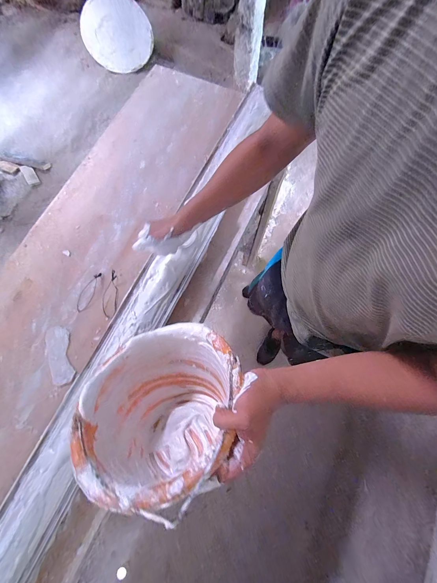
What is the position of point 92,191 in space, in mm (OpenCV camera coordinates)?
(-414, -331, 798)

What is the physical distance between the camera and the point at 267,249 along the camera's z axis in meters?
1.585

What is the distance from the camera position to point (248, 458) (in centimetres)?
28.6

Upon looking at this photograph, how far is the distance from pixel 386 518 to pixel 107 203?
1.938 m

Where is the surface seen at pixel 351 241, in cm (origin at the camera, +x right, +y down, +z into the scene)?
(15.3, -5.7, 28.0)

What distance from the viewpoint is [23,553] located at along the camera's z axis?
1.614 feet

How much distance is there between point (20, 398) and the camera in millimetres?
628

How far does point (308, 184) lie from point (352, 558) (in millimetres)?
2073

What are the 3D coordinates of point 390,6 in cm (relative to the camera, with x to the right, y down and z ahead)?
(12.1, -20.0, 17.0)

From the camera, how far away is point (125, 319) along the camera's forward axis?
0.621 m

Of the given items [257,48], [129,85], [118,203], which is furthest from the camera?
[129,85]

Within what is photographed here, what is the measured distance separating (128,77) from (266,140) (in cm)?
250.3

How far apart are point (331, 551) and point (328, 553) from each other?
0.018 m

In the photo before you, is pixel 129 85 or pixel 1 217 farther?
pixel 129 85

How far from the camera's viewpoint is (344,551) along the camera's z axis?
119.3 centimetres

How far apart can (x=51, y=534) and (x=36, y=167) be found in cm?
216.1

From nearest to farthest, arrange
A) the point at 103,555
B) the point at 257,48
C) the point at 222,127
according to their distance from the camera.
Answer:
1. the point at 222,127
2. the point at 103,555
3. the point at 257,48

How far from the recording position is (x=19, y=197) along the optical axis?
171.7 cm

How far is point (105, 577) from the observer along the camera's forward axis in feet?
3.775

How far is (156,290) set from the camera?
63.3 cm

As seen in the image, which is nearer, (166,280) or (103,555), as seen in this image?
(166,280)

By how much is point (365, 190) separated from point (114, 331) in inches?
23.20
